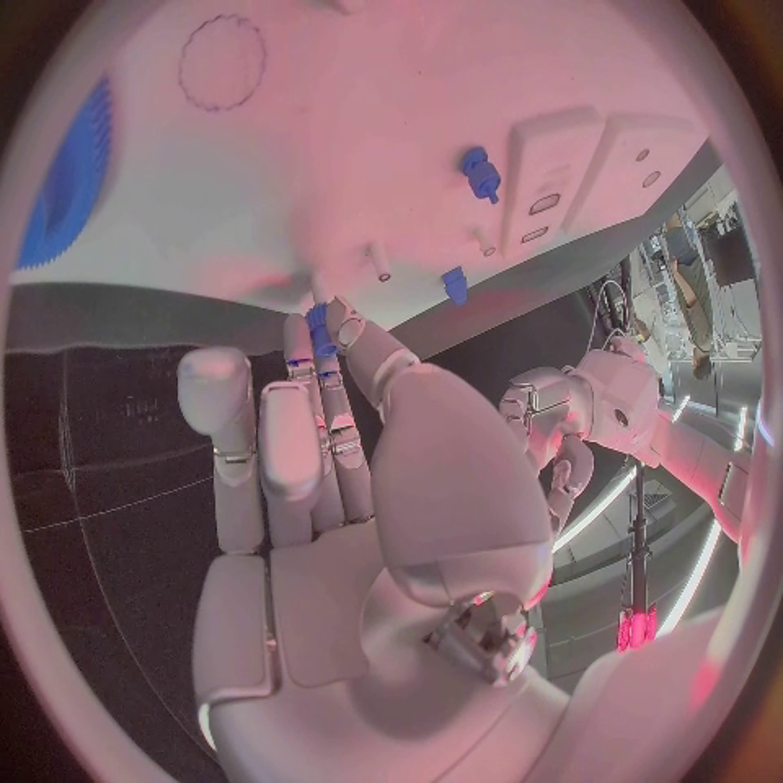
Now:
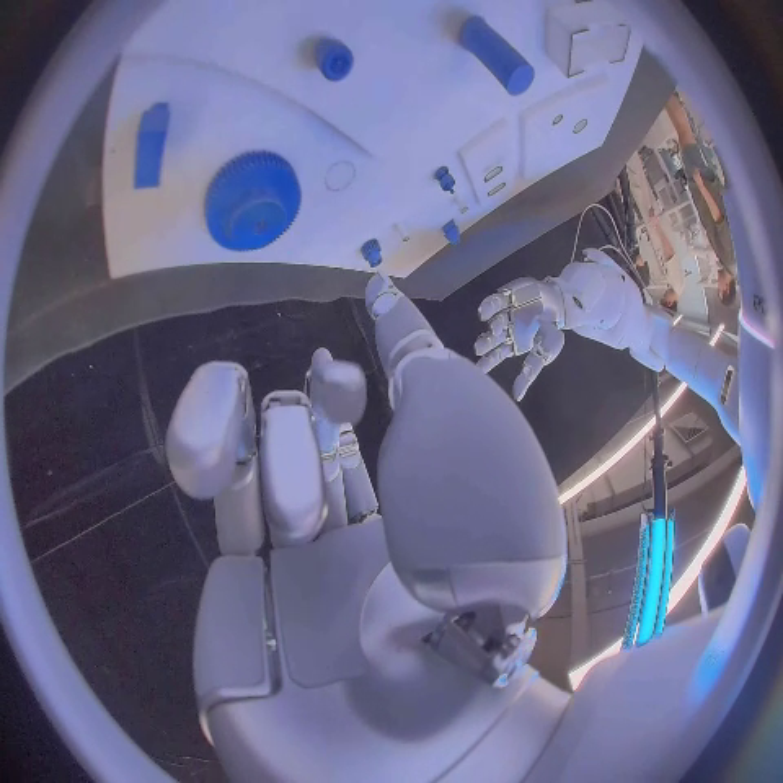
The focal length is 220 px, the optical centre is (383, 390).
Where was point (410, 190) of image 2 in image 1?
[408, 176]
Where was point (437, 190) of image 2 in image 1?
[456, 200]
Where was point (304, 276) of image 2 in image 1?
[201, 311]
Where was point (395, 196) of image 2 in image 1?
[376, 179]
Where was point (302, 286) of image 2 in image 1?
[205, 326]
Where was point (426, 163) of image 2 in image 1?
[454, 122]
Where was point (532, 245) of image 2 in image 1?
[525, 317]
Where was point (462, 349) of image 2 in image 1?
hidden
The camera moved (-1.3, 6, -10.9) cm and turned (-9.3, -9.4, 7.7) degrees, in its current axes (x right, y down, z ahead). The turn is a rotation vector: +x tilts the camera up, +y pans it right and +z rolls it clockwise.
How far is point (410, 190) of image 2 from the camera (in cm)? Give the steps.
In image 1: (408, 176)
Lens distortion: too large to triangulate
Depth by eye ≈ 17.6 cm
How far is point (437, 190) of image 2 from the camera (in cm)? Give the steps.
In image 1: (456, 200)
Lens distortion: too large to triangulate
Depth by eye ≈ 19.0 cm
